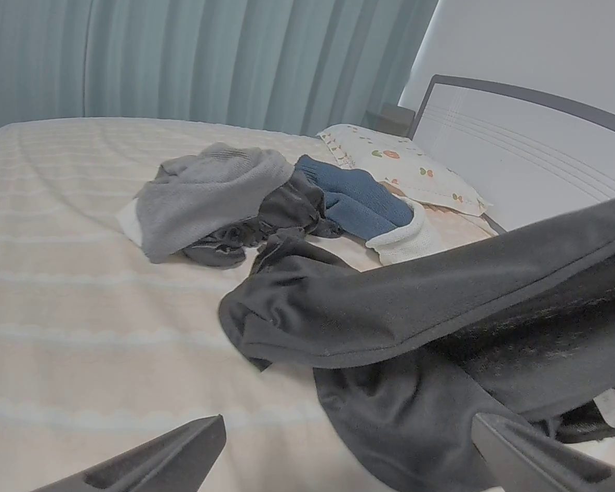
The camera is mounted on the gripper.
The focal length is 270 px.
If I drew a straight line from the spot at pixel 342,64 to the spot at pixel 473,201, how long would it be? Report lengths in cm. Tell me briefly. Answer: The distance from the spot at pixel 342,64 to the spot at pixel 473,201 is 108.3 centimetres.
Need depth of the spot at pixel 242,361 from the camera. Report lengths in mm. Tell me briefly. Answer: The depth of the spot at pixel 242,361 is 221 millimetres.
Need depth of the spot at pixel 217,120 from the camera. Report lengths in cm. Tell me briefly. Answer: Seen from the camera, the spot at pixel 217,120 lies at a depth of 137.9 centimetres.
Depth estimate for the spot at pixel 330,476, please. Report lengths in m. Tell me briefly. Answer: Relative to the camera, the spot at pixel 330,476 sits at a depth of 0.146 metres.
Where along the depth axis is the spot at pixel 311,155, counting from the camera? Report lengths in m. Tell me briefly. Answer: The camera sees the spot at pixel 311,155 at a depth of 0.885 metres.
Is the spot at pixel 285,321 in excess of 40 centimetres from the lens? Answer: no
